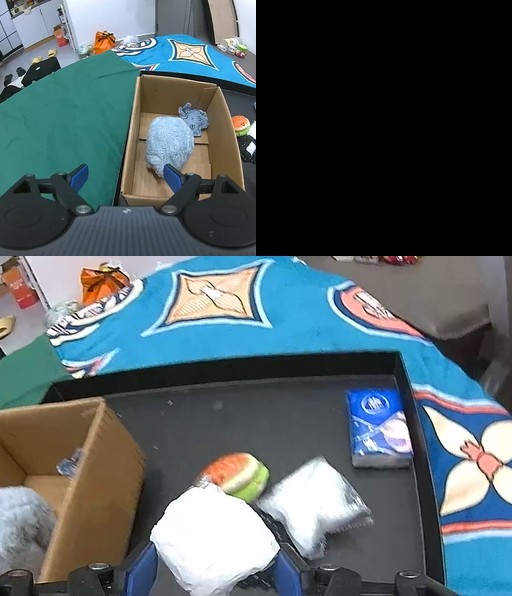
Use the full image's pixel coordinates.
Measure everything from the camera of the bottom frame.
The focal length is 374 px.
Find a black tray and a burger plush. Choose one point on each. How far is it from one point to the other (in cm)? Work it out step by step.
Black tray: pixel (305, 421), depth ≈ 34.7 cm
Burger plush: pixel (237, 473), depth ≈ 28.3 cm
Difference across the image ≈ 8.3 cm
Depth difference = 34.7 - 28.3 = 6.4 cm
Straight-line distance = √(difference across the image² + depth difference²) = √(8.3² + 6.4²) = 10.5 cm
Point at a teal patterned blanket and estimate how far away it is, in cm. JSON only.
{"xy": [255, 296], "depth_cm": 50.7}
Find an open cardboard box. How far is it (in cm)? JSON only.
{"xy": [116, 452], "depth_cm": 28.4}
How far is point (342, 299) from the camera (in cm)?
45.2
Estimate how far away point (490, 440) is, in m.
0.282
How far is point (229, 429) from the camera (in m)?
0.364
